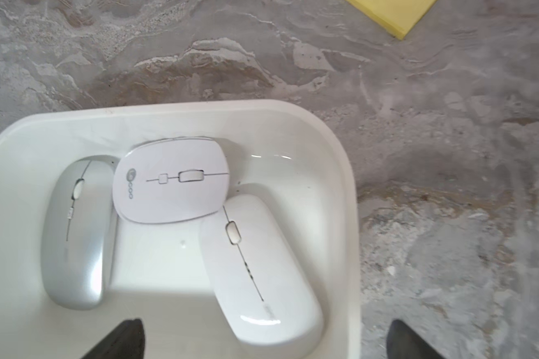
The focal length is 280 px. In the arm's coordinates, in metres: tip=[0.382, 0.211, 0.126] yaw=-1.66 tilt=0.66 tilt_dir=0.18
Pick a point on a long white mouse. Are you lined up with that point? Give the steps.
Long white mouse: pixel (262, 280)
Spot straight below the gripper: (292, 285)
Gap right in the image ≈ -0.019 m
Gap up in the image ≈ 0.002 m
Image right, in the arm's axes = (cos(yaw), sin(yaw)) = (cos(-1.66), sin(-1.66)) = (-0.089, -0.996)
Image up, in the arm's axes = (-sin(yaw), cos(yaw)) = (0.996, -0.089)
Move = gap right × image right + gap up × image up = -0.019 × (-0.089, -0.996) + 0.002 × (0.996, -0.089) = (0.004, 0.019) m
Goal = tip + move = (0.382, 0.211) + (0.004, 0.019) = (0.386, 0.230) m
Length of the move = √(0.004² + 0.019²) = 0.019 m
Lined up (within 0.02 m)? 0.019 < 0.02, so yes
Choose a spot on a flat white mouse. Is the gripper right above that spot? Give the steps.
Flat white mouse: pixel (171, 181)
Spot straight below the gripper: (292, 285)
Gap right in the image ≈ -0.085 m
Gap up in the image ≈ 0.064 m
Image right, in the arm's axes = (cos(yaw), sin(yaw)) = (cos(-1.66), sin(-1.66)) = (-0.089, -0.996)
Image up, in the arm's axes = (-sin(yaw), cos(yaw)) = (0.996, -0.089)
Move = gap right × image right + gap up × image up = -0.085 × (-0.089, -0.996) + 0.064 × (0.996, -0.089) = (0.071, 0.079) m
Goal = tip + move = (0.382, 0.211) + (0.071, 0.079) = (0.453, 0.290) m
Length of the move = √(0.071² + 0.079²) = 0.106 m
Lined up (within 0.02 m)? 0.106 ≥ 0.02, so no
